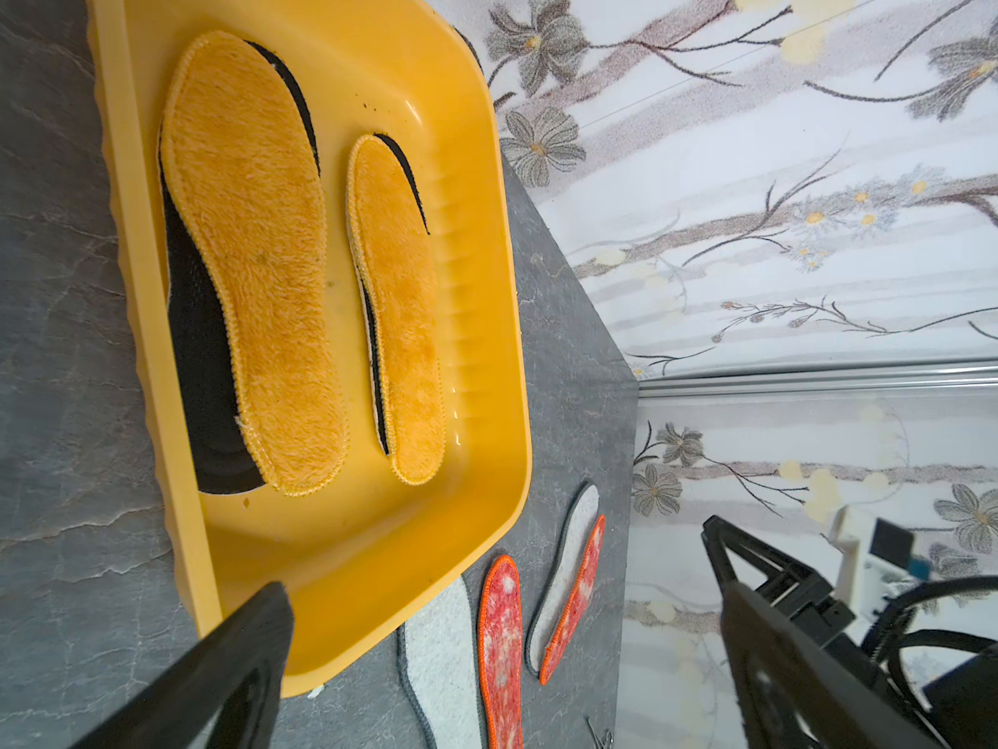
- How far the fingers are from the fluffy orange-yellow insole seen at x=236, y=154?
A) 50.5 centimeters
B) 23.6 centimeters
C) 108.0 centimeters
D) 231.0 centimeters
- B
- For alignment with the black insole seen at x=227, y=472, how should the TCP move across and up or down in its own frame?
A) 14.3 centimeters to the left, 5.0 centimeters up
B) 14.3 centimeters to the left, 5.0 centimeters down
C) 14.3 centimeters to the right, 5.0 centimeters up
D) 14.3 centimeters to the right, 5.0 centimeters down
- B
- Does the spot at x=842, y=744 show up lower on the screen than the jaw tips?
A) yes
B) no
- A
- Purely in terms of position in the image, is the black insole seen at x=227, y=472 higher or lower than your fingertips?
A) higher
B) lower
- A
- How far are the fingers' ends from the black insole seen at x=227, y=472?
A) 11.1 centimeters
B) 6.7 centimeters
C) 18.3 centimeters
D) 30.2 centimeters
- C
